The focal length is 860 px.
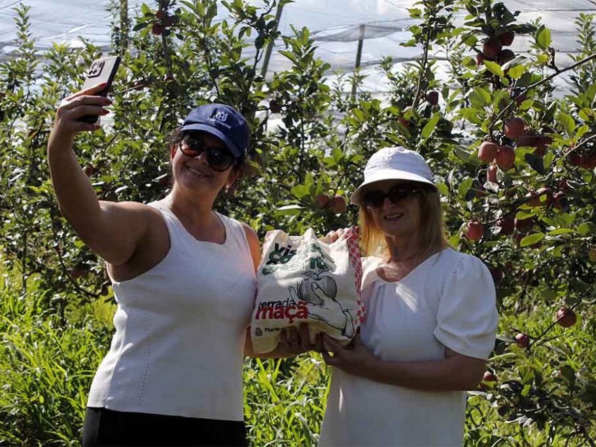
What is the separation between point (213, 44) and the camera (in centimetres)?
387

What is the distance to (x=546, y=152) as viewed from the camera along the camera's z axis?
107 inches

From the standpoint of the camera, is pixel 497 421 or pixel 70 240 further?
pixel 70 240

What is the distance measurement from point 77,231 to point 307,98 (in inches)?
76.6

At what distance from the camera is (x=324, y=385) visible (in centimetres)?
360

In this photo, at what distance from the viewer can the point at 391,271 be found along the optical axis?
2073mm

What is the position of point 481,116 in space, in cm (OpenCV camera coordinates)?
(55, -32, 258)

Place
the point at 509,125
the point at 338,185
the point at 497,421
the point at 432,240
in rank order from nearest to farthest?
the point at 432,240, the point at 509,125, the point at 338,185, the point at 497,421

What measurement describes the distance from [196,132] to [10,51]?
699 centimetres

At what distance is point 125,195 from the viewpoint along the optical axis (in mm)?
3960

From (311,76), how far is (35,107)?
99.5 inches

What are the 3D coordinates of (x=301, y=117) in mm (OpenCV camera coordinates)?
(16, -442, 3602)

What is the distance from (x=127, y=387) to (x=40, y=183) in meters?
3.54

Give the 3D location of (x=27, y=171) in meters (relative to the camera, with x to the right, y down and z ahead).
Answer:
(-1.62, -0.31, 5.15)

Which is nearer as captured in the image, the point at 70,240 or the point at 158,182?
the point at 158,182

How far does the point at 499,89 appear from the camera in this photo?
2666 mm

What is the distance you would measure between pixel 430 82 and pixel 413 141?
738mm

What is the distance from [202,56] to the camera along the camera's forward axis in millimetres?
3864

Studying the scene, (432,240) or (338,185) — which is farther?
(338,185)

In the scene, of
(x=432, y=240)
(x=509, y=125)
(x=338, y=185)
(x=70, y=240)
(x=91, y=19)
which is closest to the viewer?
(x=432, y=240)

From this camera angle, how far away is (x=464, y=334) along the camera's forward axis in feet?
6.13

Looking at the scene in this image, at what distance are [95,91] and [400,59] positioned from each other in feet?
23.3

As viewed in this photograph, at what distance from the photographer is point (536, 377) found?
2.84 metres
